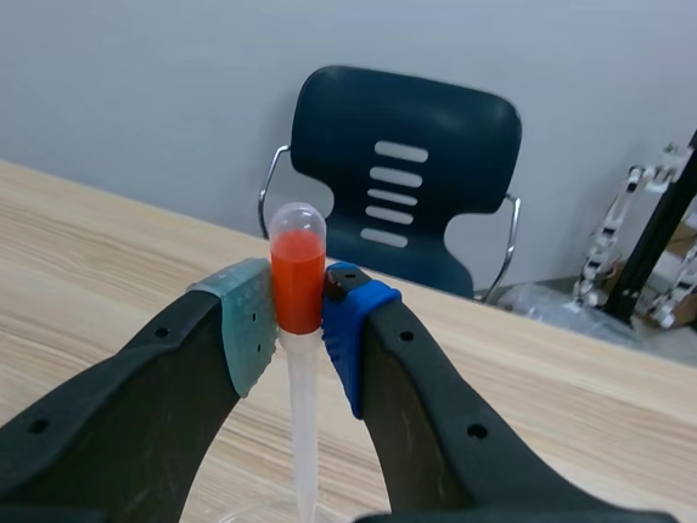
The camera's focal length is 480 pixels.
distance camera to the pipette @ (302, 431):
131 mm
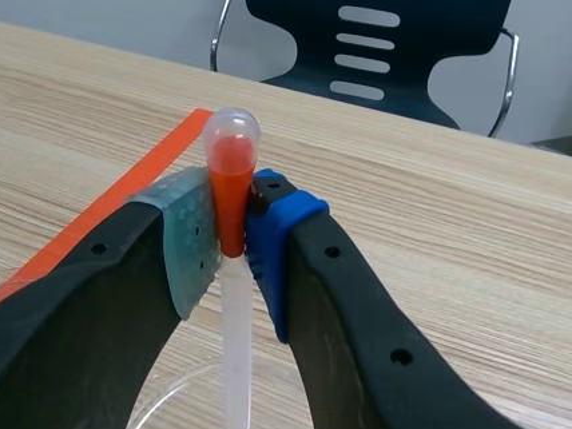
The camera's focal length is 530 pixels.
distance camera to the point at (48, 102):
388 mm
